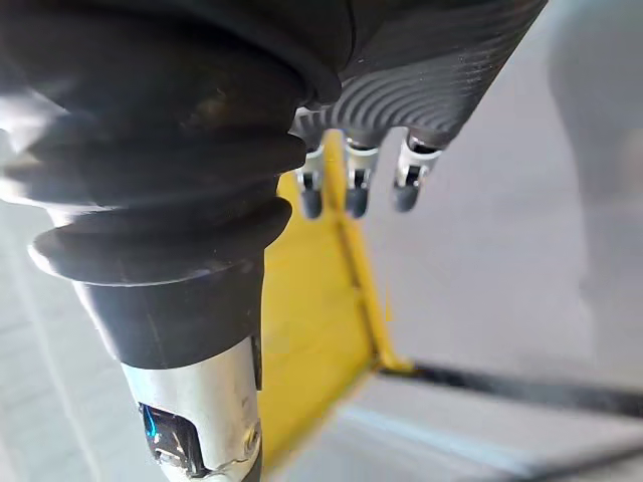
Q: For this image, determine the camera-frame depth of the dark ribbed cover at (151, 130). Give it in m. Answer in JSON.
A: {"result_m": 0.044}
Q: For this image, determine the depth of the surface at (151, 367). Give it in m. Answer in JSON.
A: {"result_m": 0.070}
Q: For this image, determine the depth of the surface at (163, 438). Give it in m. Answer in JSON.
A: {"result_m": 0.077}
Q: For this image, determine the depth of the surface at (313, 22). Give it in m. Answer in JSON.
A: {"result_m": 0.048}
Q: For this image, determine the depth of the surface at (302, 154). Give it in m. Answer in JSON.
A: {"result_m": 0.073}
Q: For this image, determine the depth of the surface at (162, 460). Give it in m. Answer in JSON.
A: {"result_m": 0.077}
